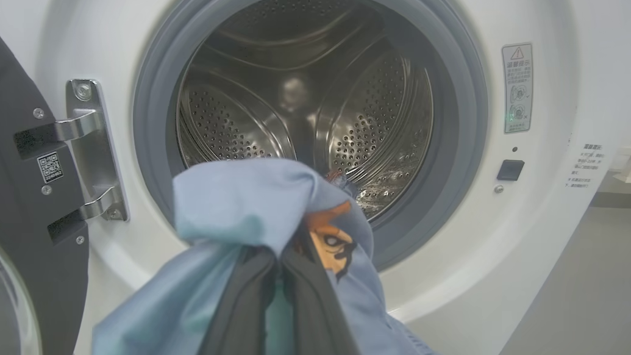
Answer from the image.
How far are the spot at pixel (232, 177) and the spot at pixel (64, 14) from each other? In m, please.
Roughly 0.243m.
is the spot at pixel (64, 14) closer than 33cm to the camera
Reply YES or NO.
YES
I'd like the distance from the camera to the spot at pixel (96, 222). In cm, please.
Its depth is about 29.4cm.
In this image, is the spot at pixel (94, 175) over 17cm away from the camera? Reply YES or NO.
YES
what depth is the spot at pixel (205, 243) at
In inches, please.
Roughly 3.5in.
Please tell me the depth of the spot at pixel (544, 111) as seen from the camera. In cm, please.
About 29.9cm.
